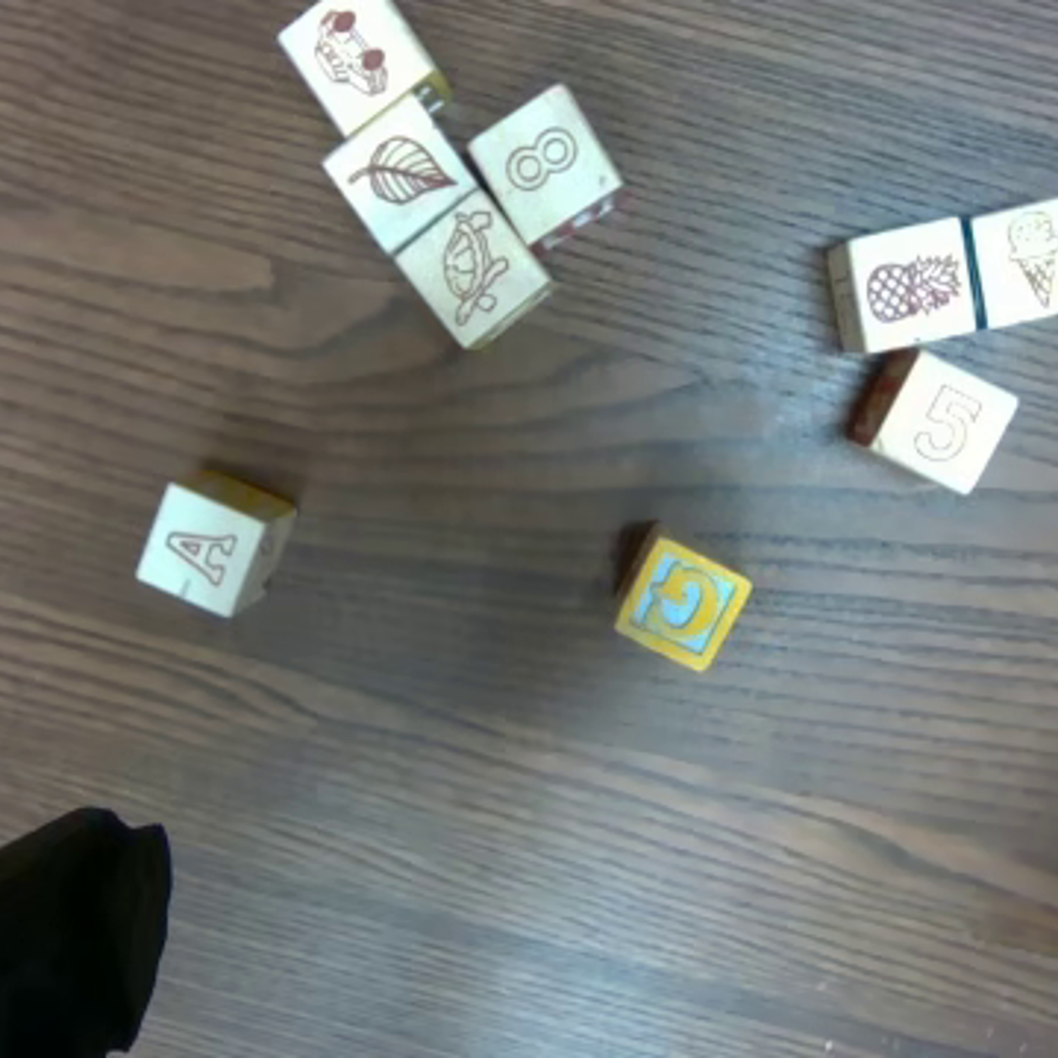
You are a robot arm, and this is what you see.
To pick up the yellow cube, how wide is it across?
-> 1.2 in
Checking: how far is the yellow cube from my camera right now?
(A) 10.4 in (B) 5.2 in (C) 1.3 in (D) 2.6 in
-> A
